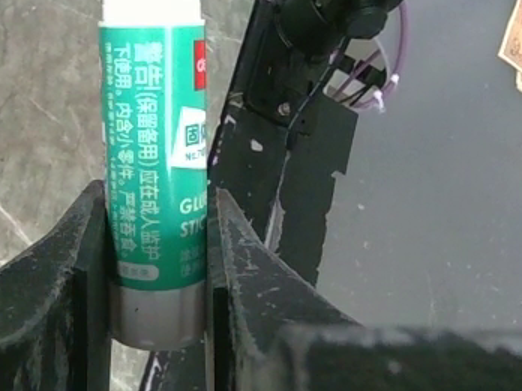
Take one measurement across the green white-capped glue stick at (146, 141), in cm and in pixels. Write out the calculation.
Physical span ≈ 1.8 cm
Edge pixels: (105, 142), (206, 140)
Span in pixels = √((206 − 105)² + (142 − 140)²) = 101 px
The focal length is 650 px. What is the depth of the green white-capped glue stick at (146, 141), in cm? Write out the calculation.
Distance = focal length × physical span ÷ span in pixels = 650 × 1.8 ÷ 101 = 11.6 cm
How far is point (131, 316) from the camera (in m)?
0.118
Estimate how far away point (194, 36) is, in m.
0.113
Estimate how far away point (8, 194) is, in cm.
45.3
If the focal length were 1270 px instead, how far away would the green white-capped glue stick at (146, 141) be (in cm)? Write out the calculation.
Distance = focal length × physical span ÷ span in pixels = 1270 × 1.8 ÷ 101 = 22.6 cm
